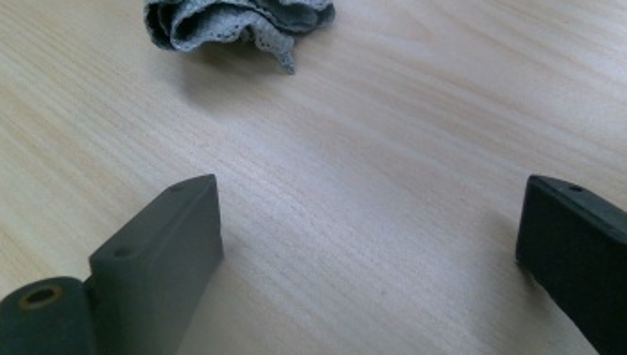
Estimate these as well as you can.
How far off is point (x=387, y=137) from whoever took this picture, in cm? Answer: 12.2 centimetres.
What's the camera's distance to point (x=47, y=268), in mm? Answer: 108 millimetres.
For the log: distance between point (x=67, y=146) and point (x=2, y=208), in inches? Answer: 1.0 inches.
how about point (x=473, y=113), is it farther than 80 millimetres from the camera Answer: Yes.
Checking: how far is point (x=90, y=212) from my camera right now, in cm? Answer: 11.5 centimetres.
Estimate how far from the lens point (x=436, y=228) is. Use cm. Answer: 10.7 centimetres.
